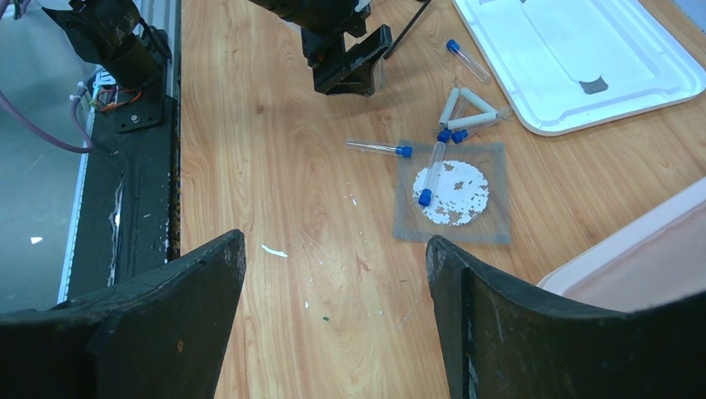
**If the gripper stays where it is, which is closer to its fingertips, the white disc or the tiny blue-capped tube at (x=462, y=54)?**
white disc

**As pictured, are the gripper fingers to the right or the left of the blue cap at (x=425, y=199)?**
left

**If the camera-carrying gripper advances 9 cm, do the fingertips travel past the point even with the blue cap at (x=425, y=199)?**
no

**To head to the blue cap at (x=425, y=199), should the tiny blue-capped tube move down or up in the image?**
down

